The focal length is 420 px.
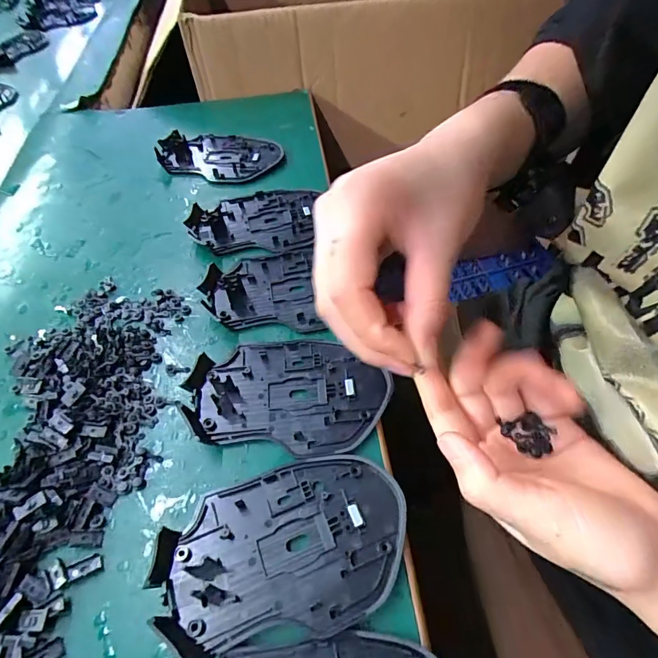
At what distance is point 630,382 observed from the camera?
10.41 inches

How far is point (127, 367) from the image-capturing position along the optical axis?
0.853 feet

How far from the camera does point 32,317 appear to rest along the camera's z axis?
293 millimetres

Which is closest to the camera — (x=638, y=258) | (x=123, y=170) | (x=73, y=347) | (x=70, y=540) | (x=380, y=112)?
(x=70, y=540)

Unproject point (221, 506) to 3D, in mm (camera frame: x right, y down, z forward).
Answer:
(-54, 89, 213)

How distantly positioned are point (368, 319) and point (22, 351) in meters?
0.234

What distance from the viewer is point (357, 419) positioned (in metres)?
0.236

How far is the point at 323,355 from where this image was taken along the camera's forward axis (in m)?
0.263

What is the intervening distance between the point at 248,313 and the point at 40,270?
6.67 inches

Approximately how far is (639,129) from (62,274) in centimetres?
37.7

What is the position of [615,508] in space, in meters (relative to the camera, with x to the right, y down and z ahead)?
(0.128, 0.080, 0.189)

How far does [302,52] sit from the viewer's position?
1.611 feet

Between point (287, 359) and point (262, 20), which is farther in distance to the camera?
point (262, 20)

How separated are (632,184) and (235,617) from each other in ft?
0.933

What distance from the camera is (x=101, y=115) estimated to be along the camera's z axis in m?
0.471

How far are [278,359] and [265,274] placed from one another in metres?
0.075

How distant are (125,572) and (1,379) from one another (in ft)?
0.491

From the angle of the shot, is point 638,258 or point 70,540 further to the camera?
point 638,258

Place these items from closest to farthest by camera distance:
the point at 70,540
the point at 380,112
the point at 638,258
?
the point at 70,540 → the point at 638,258 → the point at 380,112

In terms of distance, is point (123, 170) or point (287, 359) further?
point (123, 170)

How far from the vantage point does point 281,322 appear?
28.3 cm

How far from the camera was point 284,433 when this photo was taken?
234 mm

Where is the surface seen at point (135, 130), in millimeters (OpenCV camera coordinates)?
(-204, -209, 447)
